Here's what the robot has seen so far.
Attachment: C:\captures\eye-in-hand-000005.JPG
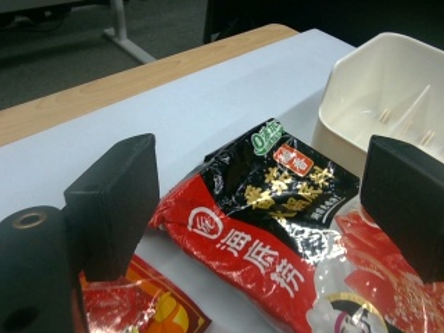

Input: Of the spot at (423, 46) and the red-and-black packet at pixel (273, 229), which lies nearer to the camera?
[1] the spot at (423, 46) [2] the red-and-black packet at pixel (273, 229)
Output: [2] the red-and-black packet at pixel (273, 229)
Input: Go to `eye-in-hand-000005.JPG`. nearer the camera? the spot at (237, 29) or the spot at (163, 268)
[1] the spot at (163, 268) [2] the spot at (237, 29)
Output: [1] the spot at (163, 268)
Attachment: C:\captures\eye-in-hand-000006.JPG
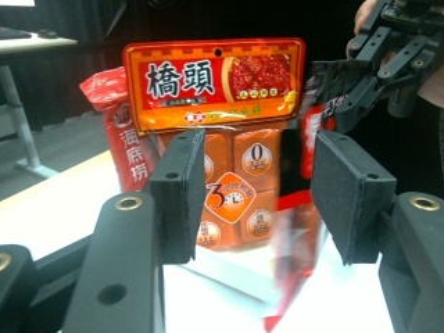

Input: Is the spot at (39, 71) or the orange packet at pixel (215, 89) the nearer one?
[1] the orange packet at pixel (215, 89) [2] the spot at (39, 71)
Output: [1] the orange packet at pixel (215, 89)
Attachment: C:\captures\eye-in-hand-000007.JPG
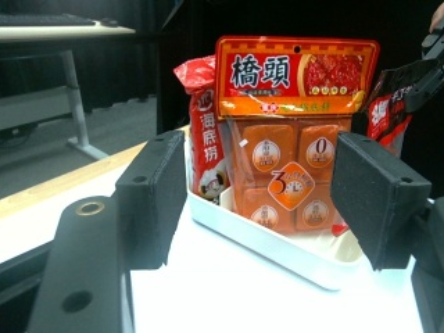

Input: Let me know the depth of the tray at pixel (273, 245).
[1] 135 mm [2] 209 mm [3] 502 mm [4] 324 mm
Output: [4] 324 mm
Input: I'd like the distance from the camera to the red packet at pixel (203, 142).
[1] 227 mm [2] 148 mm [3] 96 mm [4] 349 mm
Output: [4] 349 mm
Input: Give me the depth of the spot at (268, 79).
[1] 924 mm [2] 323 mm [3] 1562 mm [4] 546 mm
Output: [2] 323 mm
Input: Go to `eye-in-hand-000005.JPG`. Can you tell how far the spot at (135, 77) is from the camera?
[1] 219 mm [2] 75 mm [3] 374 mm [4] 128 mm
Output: [3] 374 mm
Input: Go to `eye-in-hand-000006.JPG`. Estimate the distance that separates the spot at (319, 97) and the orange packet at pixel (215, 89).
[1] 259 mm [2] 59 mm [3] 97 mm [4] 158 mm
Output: [4] 158 mm
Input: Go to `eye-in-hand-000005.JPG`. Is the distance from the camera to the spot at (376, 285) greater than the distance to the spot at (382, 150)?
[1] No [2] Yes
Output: [2] Yes
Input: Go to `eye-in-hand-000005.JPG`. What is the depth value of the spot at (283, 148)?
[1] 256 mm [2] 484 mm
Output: [1] 256 mm
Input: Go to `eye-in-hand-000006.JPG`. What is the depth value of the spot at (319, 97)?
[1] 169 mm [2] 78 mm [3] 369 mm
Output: [1] 169 mm
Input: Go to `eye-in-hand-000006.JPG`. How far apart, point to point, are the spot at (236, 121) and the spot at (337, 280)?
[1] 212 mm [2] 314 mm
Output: [1] 212 mm
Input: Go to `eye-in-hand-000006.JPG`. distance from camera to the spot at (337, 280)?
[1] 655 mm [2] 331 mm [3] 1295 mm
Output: [2] 331 mm
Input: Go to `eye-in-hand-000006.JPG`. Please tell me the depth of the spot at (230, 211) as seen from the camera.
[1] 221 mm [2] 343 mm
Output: [2] 343 mm
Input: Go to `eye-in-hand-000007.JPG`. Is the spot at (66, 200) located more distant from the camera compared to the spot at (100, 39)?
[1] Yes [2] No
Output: [2] No
